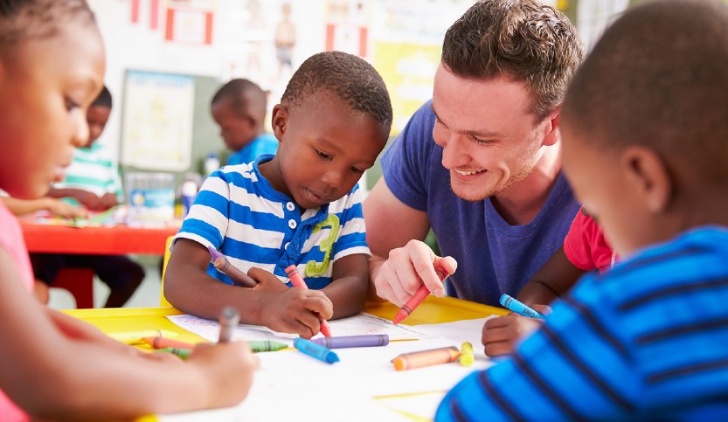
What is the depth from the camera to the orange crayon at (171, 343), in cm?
77.1
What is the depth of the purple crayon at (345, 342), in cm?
84.3
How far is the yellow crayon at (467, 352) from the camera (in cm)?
80.3
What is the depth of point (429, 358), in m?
0.777
